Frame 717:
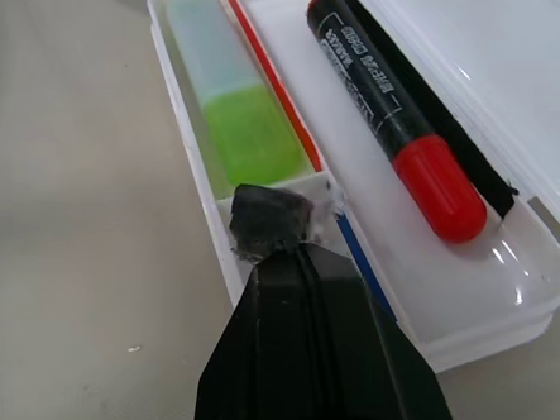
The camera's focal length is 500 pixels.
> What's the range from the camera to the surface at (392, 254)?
5.7 in
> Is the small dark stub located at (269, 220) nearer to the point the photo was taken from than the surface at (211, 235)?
Yes
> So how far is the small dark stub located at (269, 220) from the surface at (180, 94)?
3.2 in
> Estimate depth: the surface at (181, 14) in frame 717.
8.0 in
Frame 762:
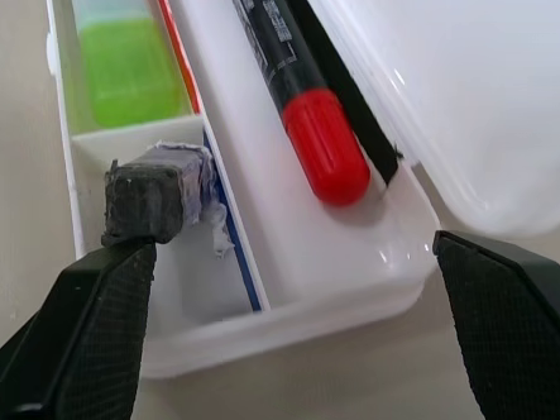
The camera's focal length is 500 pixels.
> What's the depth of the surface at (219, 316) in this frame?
4.4 in
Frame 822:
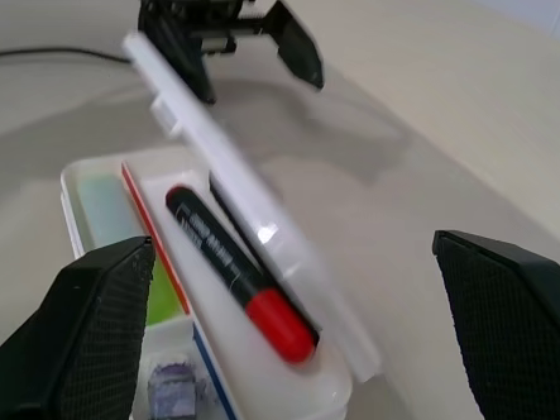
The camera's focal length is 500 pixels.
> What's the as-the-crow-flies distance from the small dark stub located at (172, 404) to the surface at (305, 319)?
2.5 in
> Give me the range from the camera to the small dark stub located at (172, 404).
6.5 in
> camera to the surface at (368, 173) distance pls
13.6 in
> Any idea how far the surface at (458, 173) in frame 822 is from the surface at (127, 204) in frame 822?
9.1 in
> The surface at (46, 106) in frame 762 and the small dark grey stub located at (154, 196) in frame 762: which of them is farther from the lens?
The surface at (46, 106) in frame 762
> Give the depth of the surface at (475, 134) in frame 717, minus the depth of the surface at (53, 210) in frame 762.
0.9 in
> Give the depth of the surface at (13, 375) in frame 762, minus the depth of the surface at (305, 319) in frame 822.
-5.8 in
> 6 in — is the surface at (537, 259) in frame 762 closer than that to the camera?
Yes
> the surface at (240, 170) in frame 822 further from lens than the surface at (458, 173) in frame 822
No
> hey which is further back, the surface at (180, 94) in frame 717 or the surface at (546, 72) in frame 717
The surface at (180, 94) in frame 717
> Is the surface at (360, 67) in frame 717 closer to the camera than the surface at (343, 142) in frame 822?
Yes
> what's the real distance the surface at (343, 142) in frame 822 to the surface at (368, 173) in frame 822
1.8 in
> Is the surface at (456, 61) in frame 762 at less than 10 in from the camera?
Yes
